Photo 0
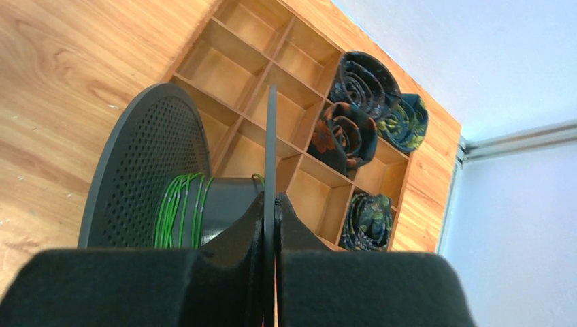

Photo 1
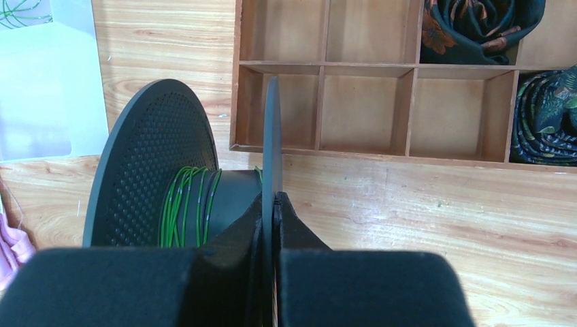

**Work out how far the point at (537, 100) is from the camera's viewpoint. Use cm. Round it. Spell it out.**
Twenty-four centimetres

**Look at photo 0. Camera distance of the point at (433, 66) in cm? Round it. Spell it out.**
Fifty-two centimetres

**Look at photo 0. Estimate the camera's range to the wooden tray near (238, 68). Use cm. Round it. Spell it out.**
Thirty-eight centimetres

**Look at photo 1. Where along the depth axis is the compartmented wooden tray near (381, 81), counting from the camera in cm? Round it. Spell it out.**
Thirty-one centimetres

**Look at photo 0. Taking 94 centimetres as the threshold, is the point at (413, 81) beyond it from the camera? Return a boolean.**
False

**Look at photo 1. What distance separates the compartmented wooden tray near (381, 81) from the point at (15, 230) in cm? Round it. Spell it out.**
Fifty-one centimetres

